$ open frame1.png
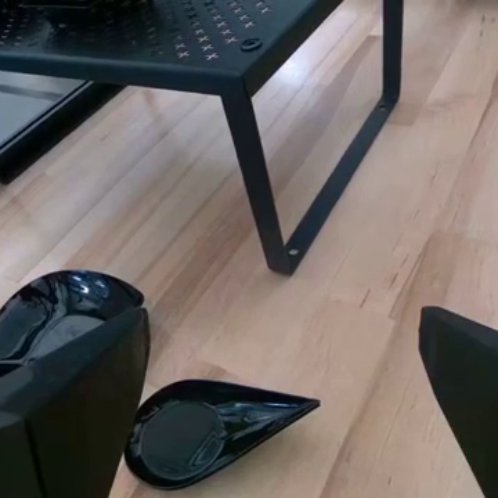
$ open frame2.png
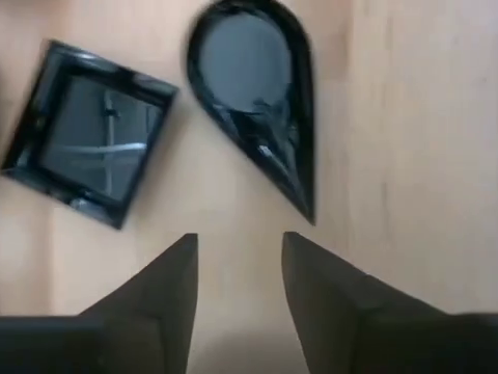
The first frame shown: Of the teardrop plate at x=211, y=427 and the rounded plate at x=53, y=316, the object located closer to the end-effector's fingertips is the teardrop plate.
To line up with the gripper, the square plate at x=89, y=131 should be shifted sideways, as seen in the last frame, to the right.
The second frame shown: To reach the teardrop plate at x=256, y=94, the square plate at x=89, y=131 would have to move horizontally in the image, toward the right.
